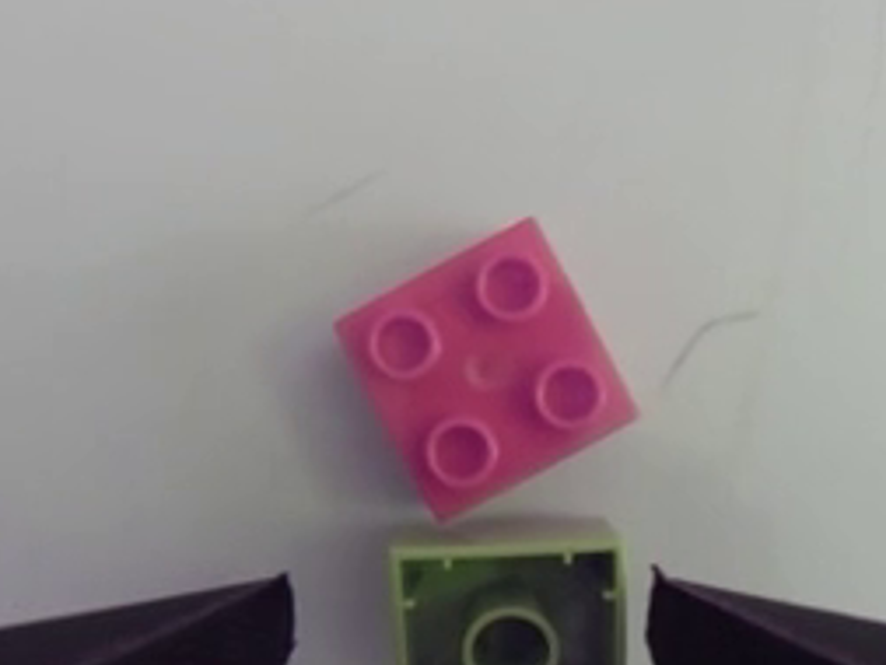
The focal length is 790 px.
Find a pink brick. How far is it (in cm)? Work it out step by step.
Pixel: (474, 344)
Opposite edges: (383, 425), (586, 315)
Size in pixels = √((586 − 383)² + (425 − 315)²) = 231 px
True size ≈ 3.1 cm
Depth = focal length × true size ÷ size in pixels = 790 × 3.1 ÷ 231 = 10.6 cm
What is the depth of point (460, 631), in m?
0.108
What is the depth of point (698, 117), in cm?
12.3
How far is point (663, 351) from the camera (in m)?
0.124
